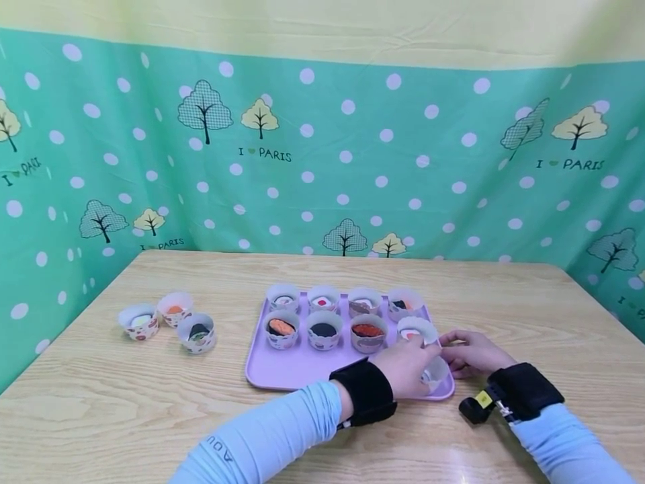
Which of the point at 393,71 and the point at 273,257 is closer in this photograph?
the point at 393,71

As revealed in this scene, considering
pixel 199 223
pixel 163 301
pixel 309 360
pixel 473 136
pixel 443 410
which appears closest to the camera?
pixel 443 410

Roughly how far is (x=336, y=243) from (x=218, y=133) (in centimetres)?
36.8

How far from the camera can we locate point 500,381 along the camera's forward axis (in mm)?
399

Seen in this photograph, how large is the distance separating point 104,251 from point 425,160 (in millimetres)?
769

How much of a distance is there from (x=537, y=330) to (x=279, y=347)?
1.479 ft

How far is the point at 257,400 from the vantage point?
17.21 inches

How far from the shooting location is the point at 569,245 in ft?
2.370

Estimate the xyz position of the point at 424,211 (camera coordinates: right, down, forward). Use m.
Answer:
(0.220, -0.074, 0.696)

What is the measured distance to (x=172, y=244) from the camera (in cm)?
80.2

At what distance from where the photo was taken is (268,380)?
447 mm

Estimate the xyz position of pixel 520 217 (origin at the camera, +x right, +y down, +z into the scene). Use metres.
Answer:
(0.428, -0.060, 0.709)

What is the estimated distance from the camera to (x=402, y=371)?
368 millimetres

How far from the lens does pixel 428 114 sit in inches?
23.74

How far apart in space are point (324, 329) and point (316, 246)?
27.4 cm

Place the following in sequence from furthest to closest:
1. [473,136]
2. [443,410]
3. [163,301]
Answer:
[473,136] > [163,301] > [443,410]

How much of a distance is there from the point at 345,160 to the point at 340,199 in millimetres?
94

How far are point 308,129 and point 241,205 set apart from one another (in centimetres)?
23.6

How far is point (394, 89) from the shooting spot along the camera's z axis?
58.3 centimetres

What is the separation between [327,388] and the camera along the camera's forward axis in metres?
0.336

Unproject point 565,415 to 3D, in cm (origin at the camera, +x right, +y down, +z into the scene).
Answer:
(26.1, 20.7, 35.4)

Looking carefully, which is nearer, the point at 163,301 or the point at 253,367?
the point at 253,367

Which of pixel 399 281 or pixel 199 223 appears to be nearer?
pixel 399 281
